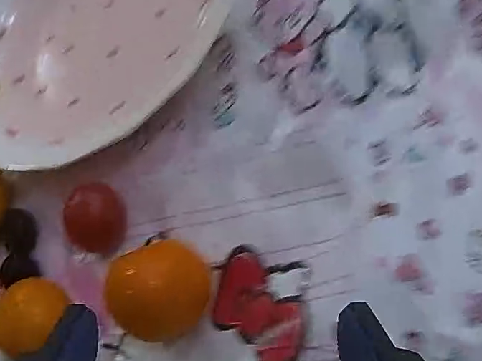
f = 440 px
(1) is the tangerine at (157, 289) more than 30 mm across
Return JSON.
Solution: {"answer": true}
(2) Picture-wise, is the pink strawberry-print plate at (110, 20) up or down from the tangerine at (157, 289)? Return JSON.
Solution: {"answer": "up"}
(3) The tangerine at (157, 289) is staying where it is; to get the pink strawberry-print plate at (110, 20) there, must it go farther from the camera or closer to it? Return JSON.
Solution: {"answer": "closer"}
